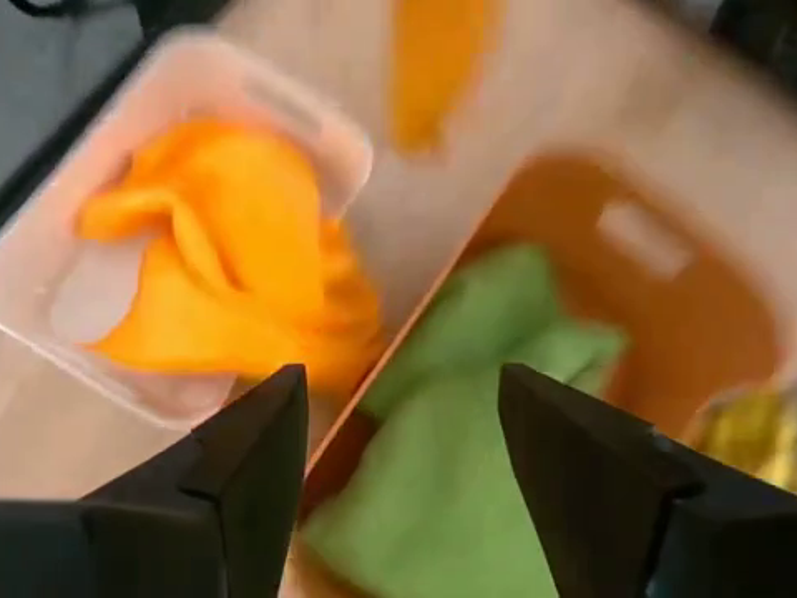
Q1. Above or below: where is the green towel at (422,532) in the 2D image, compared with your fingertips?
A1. The green towel at (422,532) appears below the fingertips in the 2D image.

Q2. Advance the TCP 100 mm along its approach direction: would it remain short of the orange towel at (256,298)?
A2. Yes.

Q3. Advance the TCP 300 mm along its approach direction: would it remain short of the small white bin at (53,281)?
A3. No.

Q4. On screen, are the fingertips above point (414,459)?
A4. Yes.

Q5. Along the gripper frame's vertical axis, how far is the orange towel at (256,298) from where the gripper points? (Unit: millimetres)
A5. It's 39 mm down.

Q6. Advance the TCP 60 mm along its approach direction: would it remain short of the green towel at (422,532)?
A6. Yes.

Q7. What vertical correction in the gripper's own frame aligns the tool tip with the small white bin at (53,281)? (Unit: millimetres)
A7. The gripper should go 32 mm down.

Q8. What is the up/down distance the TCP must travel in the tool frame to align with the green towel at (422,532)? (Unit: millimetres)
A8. A correction of 156 mm down.

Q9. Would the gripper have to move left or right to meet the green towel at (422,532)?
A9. Right, I think.

